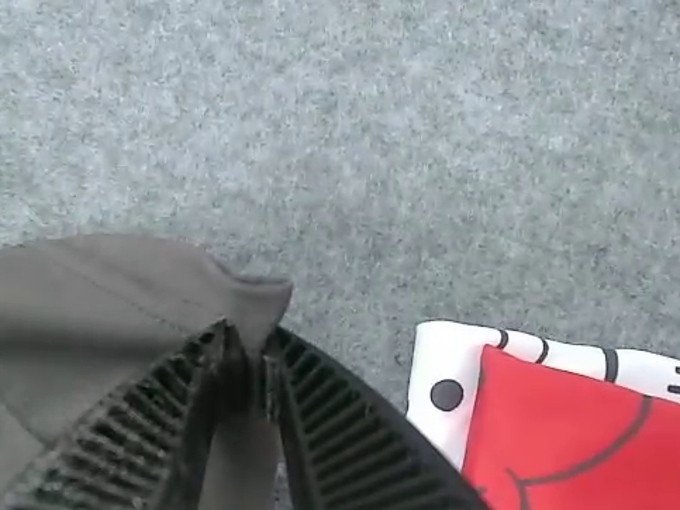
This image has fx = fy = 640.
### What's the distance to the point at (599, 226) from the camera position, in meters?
Around 0.224 m.

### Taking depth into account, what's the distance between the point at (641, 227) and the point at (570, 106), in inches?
Approximately 1.9 in.

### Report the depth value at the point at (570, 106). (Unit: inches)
8.9 in, roughly.

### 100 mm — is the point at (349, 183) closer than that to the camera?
no

